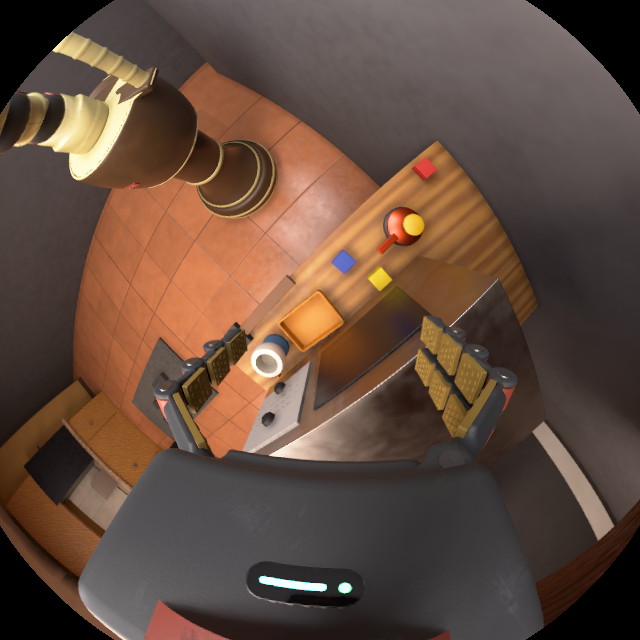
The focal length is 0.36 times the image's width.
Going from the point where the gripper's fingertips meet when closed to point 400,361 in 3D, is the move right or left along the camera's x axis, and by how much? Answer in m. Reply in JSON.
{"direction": "right", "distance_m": 0.109}

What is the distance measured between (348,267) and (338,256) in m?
0.039

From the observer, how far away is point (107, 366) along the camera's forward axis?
2.021 m

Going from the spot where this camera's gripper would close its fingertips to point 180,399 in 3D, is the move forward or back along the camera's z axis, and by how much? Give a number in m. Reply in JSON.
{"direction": "back", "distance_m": 0.081}

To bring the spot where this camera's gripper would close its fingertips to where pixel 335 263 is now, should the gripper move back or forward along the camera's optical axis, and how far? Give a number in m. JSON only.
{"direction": "forward", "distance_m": 0.425}

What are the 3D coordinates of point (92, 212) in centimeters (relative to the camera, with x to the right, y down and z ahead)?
(-219.6, -103.8, 124.6)

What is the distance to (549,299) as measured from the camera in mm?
504

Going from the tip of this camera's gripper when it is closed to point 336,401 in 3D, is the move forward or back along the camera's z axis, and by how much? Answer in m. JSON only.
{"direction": "forward", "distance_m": 0.208}

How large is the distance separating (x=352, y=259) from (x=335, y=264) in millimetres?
47

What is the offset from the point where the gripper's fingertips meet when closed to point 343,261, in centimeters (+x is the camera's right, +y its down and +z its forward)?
(5.3, -17.0, 42.1)

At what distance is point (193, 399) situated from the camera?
0.101 m

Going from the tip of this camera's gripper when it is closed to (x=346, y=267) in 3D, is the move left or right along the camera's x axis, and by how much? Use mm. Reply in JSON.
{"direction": "right", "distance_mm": 61}

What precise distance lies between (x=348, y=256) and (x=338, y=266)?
38mm

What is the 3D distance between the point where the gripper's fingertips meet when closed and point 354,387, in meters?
0.226

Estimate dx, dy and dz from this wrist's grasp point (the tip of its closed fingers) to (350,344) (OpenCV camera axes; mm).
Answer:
(59, 38, 337)

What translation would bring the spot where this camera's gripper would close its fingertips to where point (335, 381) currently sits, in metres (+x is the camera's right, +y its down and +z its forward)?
(0.020, 0.101, 0.258)

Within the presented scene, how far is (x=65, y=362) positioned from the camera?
194.5 cm

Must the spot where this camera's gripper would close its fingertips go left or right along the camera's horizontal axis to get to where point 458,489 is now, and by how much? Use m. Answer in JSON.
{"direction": "right", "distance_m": 0.021}

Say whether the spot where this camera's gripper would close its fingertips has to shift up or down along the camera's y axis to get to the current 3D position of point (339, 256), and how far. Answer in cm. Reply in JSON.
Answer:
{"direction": "up", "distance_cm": 18.3}

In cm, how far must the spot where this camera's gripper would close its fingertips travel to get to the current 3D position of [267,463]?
12.2
